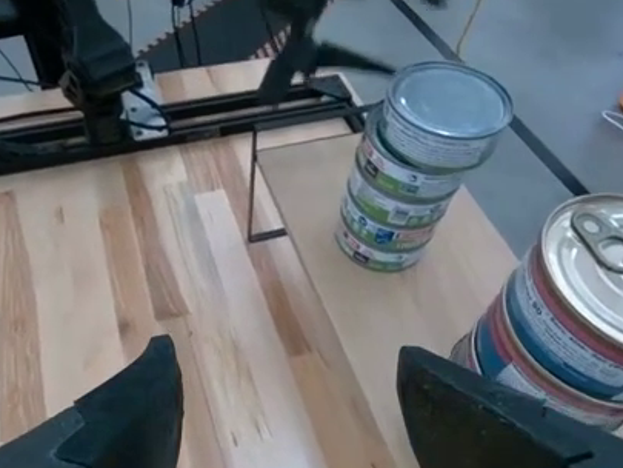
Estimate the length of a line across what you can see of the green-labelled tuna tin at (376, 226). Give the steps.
True size ≈ 7.4 cm
Edges: (342, 214), (424, 243)
Size in the image = √((424 − 342)² + (243 − 214)²) = 87 px
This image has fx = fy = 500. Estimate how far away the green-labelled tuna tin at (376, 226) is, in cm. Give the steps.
Depth = focal length × true size ÷ size in the image = 500 × 7.4 ÷ 87 = 42.5 cm
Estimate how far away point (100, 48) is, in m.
0.62
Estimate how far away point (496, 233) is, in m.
0.49
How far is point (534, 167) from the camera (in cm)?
206.5
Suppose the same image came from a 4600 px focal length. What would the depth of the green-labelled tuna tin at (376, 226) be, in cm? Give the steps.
Depth = focal length × true size ÷ size in the image = 4600 × 7.4 ÷ 87 = 391.3 cm
